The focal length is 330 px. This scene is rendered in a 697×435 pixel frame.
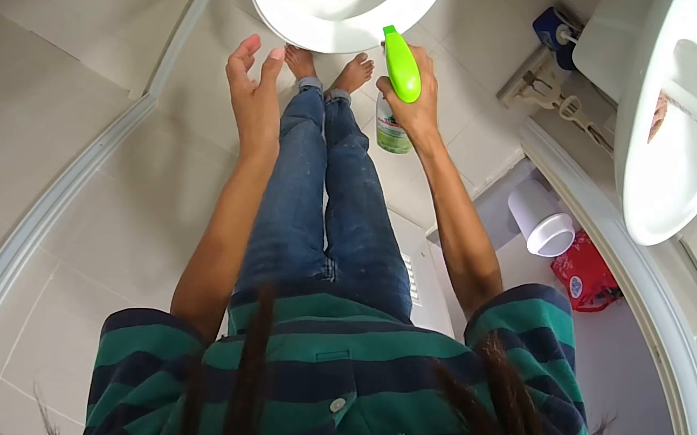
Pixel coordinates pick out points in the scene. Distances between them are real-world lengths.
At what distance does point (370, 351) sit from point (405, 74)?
29.8 centimetres

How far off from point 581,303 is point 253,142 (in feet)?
5.377

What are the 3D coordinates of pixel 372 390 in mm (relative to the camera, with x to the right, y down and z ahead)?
(21, 124, 215)

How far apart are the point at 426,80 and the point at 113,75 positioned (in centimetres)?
103.1

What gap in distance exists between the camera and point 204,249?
1.062 feet

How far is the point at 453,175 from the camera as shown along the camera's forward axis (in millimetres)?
387

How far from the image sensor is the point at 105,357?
21.4 cm

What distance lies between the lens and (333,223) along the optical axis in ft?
2.062

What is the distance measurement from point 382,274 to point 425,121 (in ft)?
0.791

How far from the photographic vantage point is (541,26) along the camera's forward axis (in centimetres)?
79.7

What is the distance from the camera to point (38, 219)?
1.500 feet

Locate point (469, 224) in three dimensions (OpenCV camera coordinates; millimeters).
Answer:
(147, 11, 382)

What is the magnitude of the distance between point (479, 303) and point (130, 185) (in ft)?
2.736

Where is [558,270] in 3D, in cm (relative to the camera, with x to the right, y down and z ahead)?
(116.5, 31.7, 154.9)

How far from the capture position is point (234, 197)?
12.26 inches

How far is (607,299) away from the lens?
1.215 meters

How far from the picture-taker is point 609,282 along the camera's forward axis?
3.782 ft
